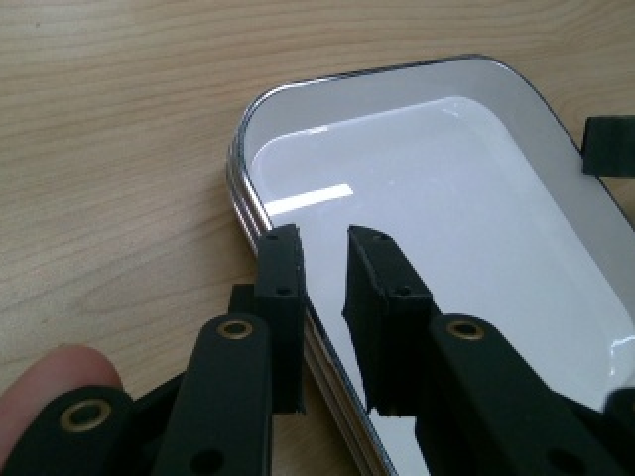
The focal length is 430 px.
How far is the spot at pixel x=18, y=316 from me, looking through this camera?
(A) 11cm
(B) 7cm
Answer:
(A) 11cm
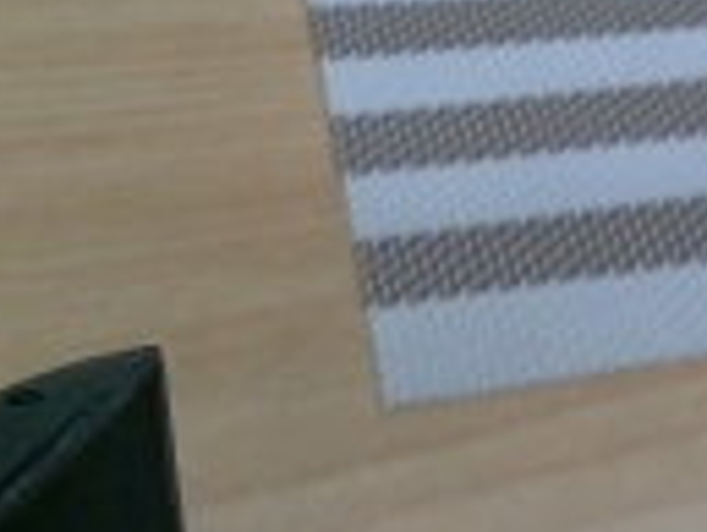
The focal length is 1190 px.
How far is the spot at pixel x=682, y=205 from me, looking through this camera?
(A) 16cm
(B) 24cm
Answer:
(A) 16cm
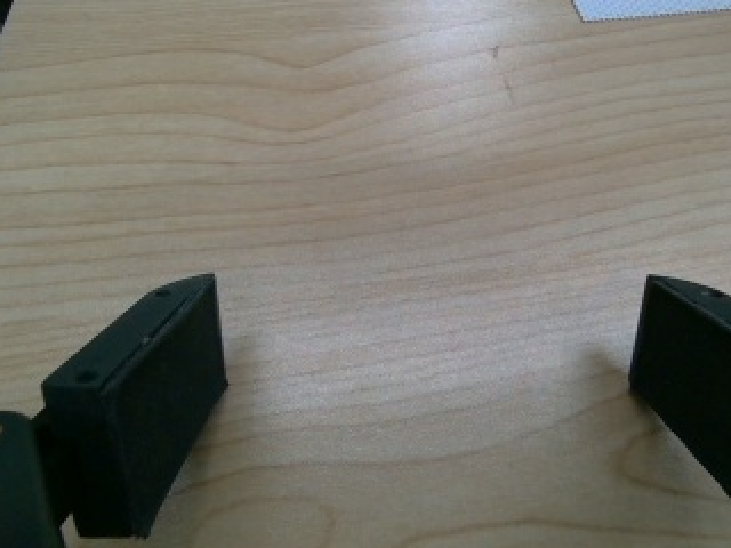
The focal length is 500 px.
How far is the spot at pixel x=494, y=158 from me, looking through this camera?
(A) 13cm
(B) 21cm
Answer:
(A) 13cm
